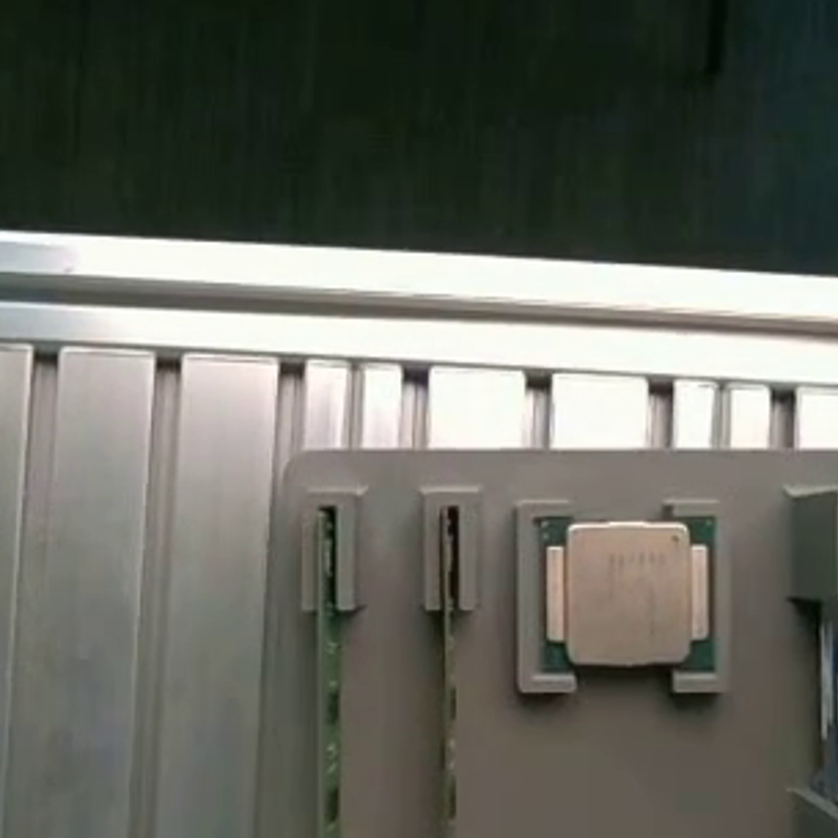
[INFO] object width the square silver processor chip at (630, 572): 1.6 in.
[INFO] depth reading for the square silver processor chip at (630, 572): 12.9 in.
